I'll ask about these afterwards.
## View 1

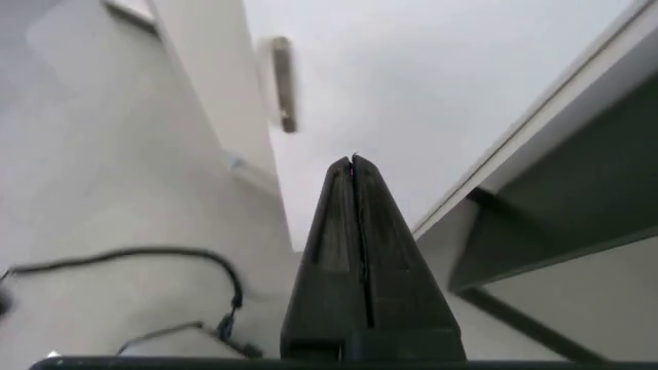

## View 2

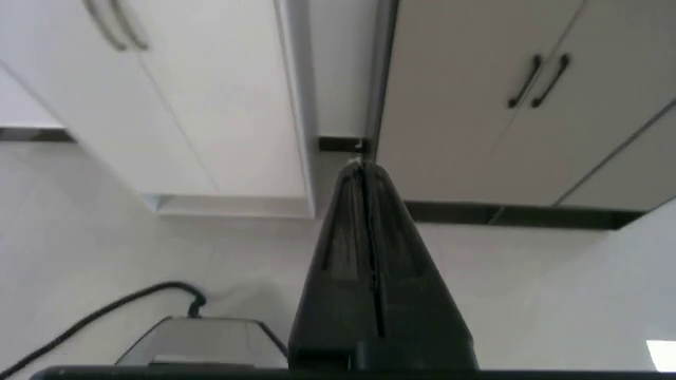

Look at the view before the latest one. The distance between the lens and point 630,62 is 58.2 cm.
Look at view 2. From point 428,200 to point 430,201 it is 2.0 cm.
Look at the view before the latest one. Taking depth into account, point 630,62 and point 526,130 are 36.5 cm apart.
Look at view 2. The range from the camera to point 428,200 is 118.3 cm.
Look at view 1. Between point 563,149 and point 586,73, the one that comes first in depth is point 586,73.
